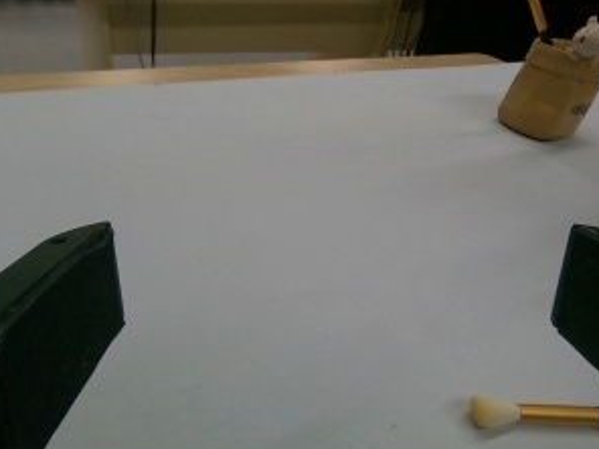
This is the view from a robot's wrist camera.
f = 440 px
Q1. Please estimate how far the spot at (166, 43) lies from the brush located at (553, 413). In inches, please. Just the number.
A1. 61.4

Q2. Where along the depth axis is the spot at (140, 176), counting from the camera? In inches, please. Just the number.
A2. 10.7

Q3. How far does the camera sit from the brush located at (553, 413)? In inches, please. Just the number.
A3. 6.7

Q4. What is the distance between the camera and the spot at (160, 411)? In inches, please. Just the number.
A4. 6.1

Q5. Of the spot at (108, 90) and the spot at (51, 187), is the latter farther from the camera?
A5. No.

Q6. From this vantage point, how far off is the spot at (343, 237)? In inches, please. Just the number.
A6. 10.0

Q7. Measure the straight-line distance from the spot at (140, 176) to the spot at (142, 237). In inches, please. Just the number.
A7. 2.3

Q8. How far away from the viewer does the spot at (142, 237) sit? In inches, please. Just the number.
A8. 9.0

